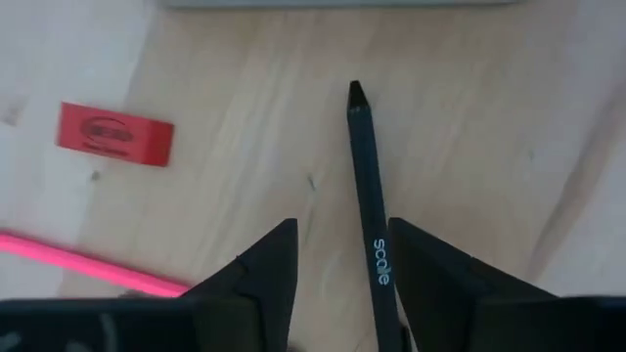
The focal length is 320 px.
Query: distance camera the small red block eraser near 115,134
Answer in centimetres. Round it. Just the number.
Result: 14
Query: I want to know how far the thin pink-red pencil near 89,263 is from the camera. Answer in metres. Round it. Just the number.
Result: 0.15
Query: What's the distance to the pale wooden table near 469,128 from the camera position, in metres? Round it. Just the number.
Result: 0.13
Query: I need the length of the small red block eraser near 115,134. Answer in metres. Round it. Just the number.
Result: 0.05
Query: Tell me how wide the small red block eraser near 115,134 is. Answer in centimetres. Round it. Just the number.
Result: 2
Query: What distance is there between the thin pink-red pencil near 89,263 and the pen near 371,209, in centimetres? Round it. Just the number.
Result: 13
